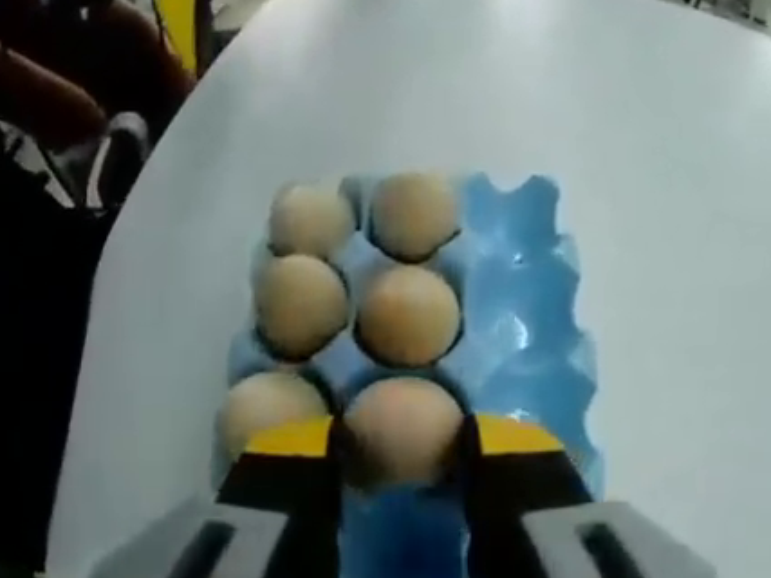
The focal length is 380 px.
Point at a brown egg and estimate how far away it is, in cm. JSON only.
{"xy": [300, 295], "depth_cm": 13.5}
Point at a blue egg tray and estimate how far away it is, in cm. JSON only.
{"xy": [520, 358], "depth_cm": 13.9}
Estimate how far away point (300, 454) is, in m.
0.078
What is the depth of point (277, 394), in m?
0.117
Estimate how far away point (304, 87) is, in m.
0.302
